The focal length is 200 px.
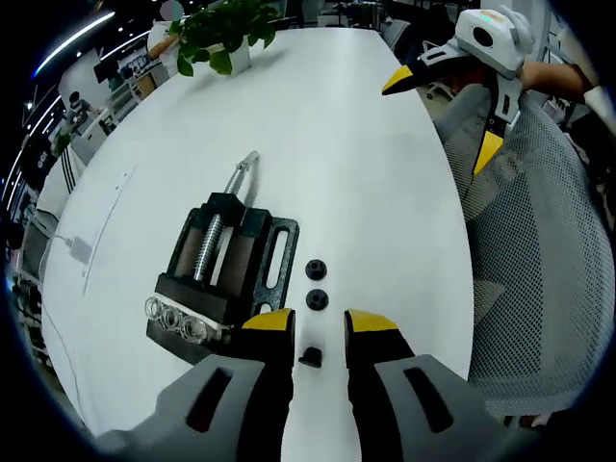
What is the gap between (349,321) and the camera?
3.65 inches

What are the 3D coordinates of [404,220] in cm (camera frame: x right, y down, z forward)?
(9.1, -0.3, 19.3)

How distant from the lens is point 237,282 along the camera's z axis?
0.148m

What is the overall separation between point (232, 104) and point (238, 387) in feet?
1.489

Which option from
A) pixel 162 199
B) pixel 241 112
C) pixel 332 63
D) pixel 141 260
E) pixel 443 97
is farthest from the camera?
pixel 443 97

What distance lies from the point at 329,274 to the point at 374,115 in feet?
0.863

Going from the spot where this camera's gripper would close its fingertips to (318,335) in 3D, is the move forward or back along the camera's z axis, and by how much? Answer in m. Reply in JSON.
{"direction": "forward", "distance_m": 0.033}

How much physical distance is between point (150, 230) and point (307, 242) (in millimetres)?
217

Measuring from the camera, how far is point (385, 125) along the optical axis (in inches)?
10.71

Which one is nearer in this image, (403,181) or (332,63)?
(403,181)

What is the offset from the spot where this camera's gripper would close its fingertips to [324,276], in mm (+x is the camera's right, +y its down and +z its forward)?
(5, -13, 57)

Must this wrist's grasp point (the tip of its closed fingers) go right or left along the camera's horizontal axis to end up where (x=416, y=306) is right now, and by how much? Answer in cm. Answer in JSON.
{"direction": "right", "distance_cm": 8.5}

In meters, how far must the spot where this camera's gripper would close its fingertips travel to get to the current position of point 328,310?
0.045

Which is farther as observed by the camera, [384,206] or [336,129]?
[336,129]

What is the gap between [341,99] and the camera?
0.318m

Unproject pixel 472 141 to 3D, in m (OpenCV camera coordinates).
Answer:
(0.225, -0.118, 0.210)

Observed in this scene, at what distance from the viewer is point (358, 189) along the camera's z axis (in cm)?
21.5

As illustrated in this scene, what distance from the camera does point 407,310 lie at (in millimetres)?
152

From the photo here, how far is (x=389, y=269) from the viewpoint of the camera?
0.560 ft

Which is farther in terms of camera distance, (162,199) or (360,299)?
(162,199)

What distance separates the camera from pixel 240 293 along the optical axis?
14.3 cm

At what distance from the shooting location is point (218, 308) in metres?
0.121

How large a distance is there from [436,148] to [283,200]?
0.754ft

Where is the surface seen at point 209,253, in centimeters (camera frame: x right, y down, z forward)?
(-8.7, 2.4, 15.0)

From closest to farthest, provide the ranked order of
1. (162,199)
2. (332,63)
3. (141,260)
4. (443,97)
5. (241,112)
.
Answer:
(141,260) < (162,199) < (241,112) < (332,63) < (443,97)

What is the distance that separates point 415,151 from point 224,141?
28.3 centimetres

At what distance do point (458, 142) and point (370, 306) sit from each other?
27.1 centimetres
